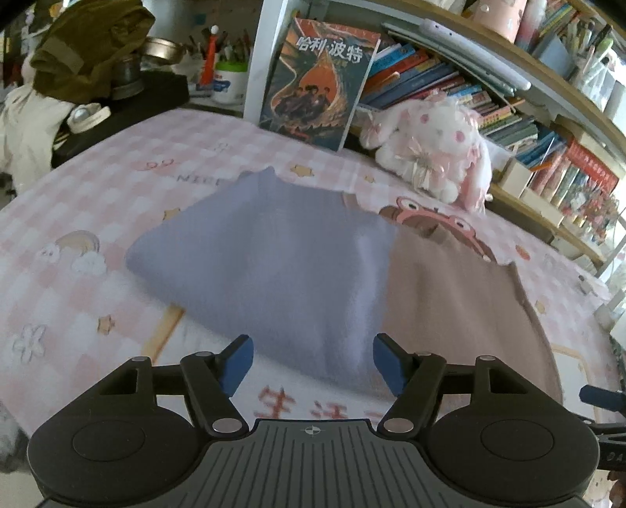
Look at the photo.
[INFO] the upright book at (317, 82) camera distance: 0.425 metres.
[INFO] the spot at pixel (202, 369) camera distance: 0.084 metres.
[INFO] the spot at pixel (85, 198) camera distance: 0.265 metres.
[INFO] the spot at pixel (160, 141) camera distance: 0.395 metres.
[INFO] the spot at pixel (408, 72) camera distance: 0.460 metres.
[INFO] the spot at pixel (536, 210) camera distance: 0.491 metres.
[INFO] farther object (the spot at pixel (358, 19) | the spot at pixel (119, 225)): The spot at pixel (358, 19).
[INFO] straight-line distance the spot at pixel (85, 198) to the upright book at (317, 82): 0.398 metres.
